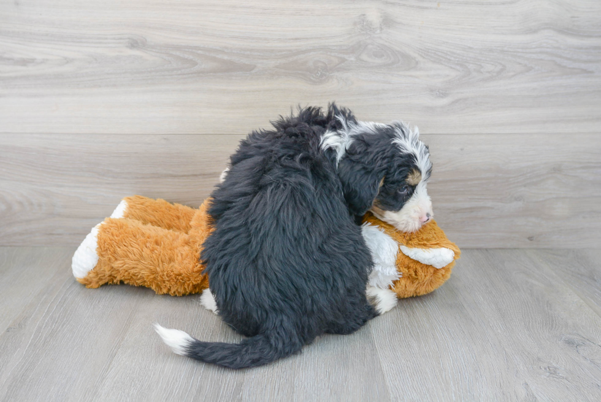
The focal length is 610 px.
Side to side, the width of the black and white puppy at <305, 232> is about 26 centimeters.
